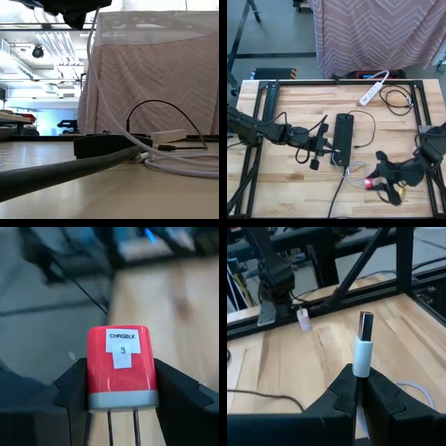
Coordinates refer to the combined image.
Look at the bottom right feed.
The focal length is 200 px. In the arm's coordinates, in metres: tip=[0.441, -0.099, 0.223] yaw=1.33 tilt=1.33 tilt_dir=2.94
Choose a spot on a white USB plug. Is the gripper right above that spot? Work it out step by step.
White USB plug: pixel (362, 350)
Spot straight below the gripper: (358, 372)
Offset right in the image ≈ 0.003 m
Offset up in the image ≈ -0.009 m (as if seen from straight overhead; perspective puts the point's pixel above the landing spot)
Image right, in the arm's axes = (cos(yaw), sin(yaw)) = (cos(1.33), sin(1.33)) = (0.238, 0.971)
Image up, in the arm's axes = (-sin(yaw), cos(yaw)) = (-0.971, 0.238)
Move = offset right × image right + offset up × image up = 0.003 × (0.238, 0.971) + (-0.009) × (-0.971, 0.238) = (0.009, 0.001) m
Goal = tip + move = (0.441, -0.099) + (0.009, 0.001) = (0.450, -0.098) m
Length of the move = √(0.009² + 0.001²) = 0.009 m
Lined up (within 0.02 m)? 0.009 < 0.02, so yes
